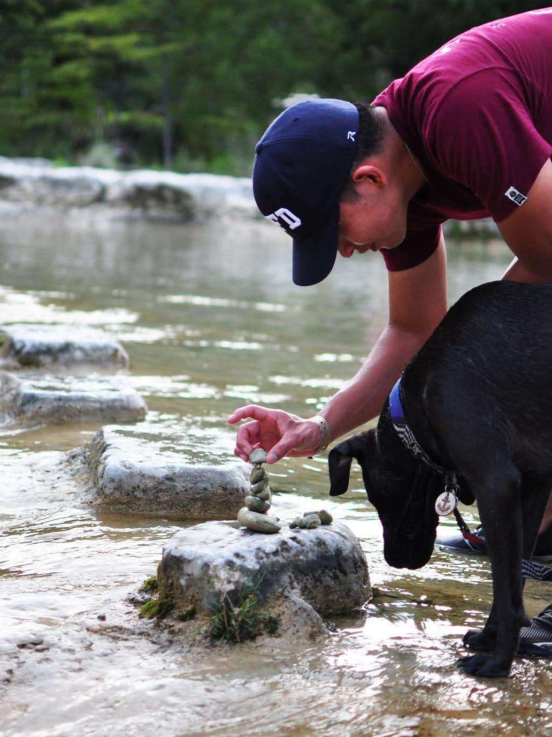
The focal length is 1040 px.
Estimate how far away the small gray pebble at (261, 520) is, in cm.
238.9
